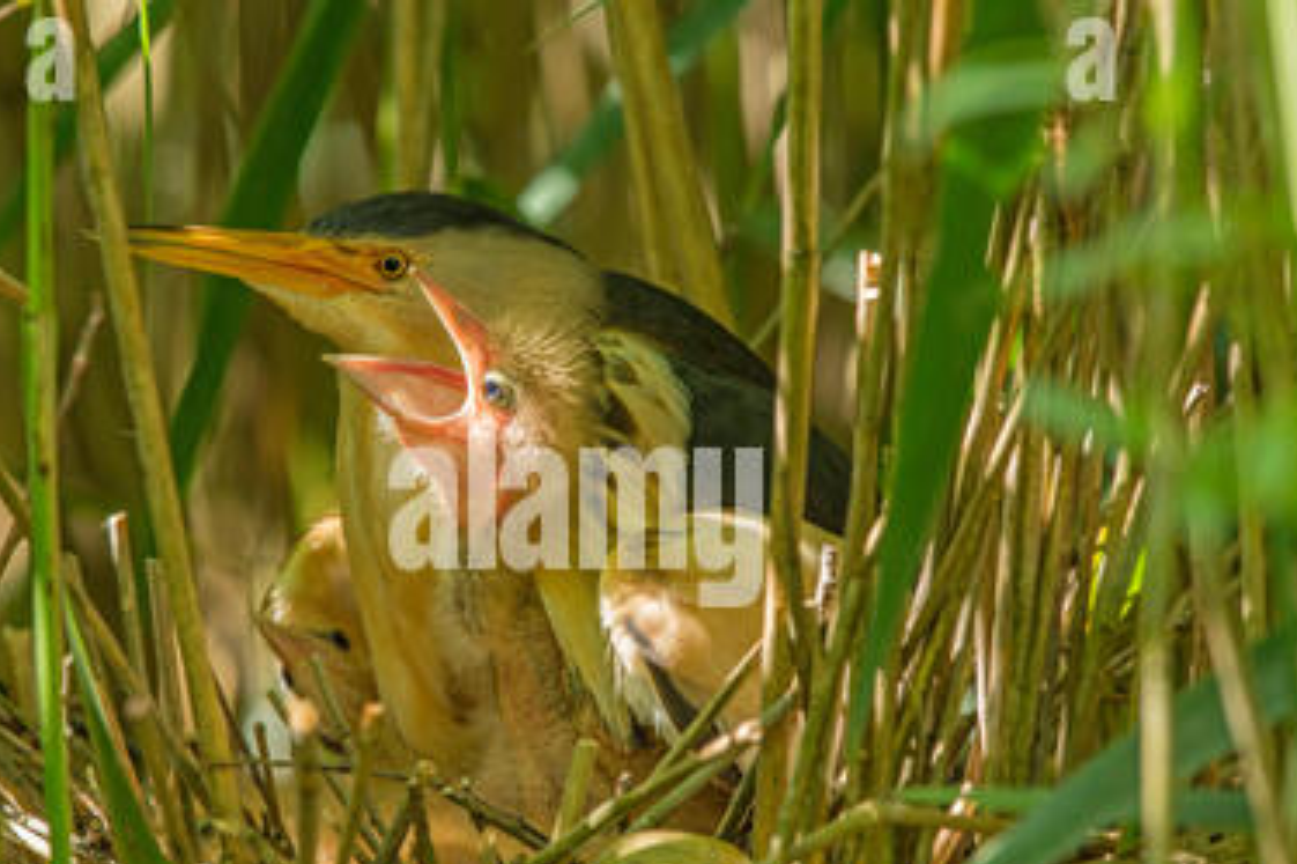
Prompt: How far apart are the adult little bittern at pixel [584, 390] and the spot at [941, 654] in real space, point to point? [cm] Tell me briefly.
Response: From the adult little bittern at pixel [584, 390] to the spot at [941, 654] it is 14.4 centimeters.

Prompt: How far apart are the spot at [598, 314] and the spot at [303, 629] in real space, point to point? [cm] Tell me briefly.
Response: From the spot at [598, 314] to the spot at [303, 629] it is 9.5 centimeters.

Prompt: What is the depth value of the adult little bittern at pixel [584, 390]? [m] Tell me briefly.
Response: The distance from the camera to the adult little bittern at pixel [584, 390] is 0.701 meters.

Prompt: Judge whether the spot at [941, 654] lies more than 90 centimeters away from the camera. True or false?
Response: false

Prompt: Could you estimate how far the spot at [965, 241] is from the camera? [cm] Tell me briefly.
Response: The estimated depth of the spot at [965, 241] from the camera is 50.6 centimeters.

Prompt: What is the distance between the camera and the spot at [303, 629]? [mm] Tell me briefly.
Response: The spot at [303, 629] sits 756 millimeters from the camera.

